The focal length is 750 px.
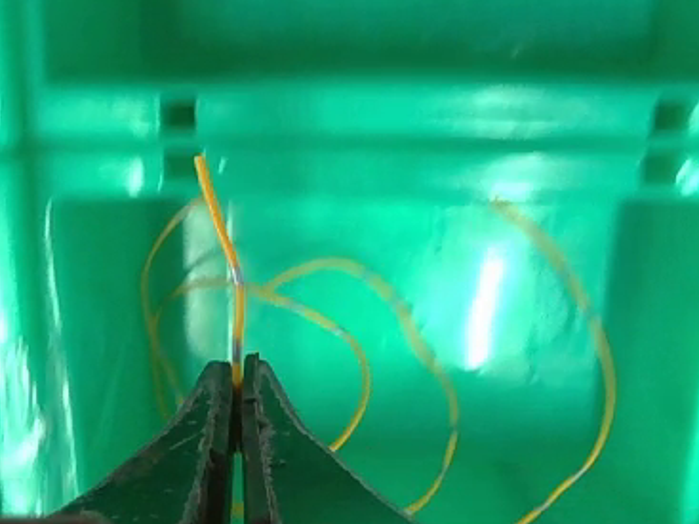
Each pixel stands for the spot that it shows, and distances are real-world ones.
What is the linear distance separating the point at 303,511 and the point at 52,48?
0.102 meters

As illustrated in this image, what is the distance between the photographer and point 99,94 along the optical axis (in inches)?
5.26

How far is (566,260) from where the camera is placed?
0.231m

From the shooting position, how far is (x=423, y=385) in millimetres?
239

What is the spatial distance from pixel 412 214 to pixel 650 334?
7.4 centimetres

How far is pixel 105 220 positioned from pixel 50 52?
0.151 feet

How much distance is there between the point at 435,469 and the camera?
237mm

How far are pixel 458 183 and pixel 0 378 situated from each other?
0.097 meters

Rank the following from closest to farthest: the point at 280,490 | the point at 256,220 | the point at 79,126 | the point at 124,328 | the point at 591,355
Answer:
the point at 280,490 < the point at 79,126 < the point at 124,328 < the point at 256,220 < the point at 591,355

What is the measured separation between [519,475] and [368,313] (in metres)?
0.069

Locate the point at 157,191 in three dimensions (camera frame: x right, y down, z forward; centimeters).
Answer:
(-3.7, -1.4, 14.1)

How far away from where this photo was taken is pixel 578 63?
0.697 ft

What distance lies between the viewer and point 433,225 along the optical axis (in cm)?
22.5

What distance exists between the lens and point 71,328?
0.151 metres

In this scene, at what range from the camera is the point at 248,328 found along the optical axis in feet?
0.753

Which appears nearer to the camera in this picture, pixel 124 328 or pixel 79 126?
pixel 79 126

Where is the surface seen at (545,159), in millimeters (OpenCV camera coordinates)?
(36, -19, 143)

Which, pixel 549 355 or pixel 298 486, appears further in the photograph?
pixel 549 355

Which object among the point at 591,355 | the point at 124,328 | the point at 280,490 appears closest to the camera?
the point at 280,490

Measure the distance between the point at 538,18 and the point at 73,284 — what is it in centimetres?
14.2

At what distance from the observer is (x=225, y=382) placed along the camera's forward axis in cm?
12.6

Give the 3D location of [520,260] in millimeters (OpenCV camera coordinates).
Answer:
(50, 0, 230)
